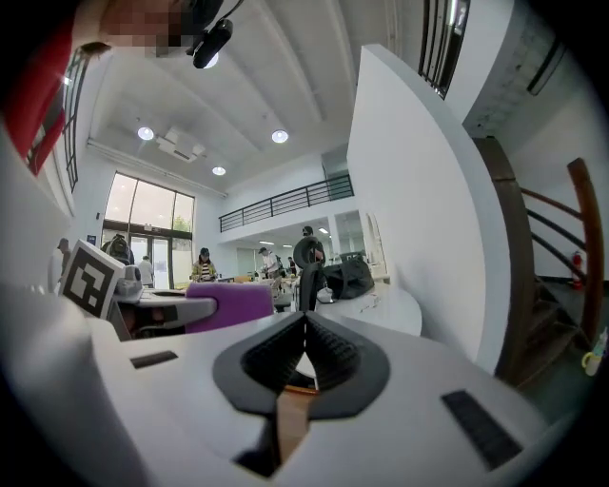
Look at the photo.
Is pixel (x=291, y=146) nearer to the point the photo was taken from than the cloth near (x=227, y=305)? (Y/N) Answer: N.
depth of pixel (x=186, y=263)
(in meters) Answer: ~4.16 m.
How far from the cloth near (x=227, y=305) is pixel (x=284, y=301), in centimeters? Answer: ~94 cm.
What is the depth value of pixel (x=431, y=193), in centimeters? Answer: ~40 cm.
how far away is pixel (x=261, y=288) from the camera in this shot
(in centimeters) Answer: ~20 cm.
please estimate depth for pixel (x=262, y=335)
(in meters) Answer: ~0.07 m.
